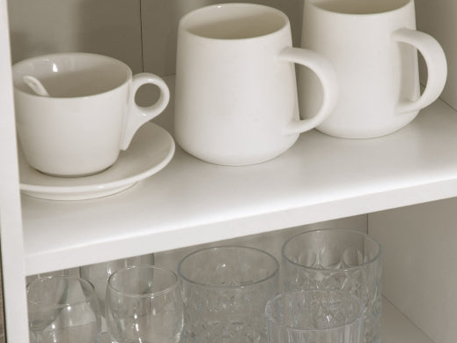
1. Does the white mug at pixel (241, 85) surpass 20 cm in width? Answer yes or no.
No.
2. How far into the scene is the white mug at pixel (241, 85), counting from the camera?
151.0 cm or so.
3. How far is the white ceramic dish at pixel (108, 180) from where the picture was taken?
I'd say 150.5 cm.
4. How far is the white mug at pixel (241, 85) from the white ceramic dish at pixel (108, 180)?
The distance is about 12.3 cm.
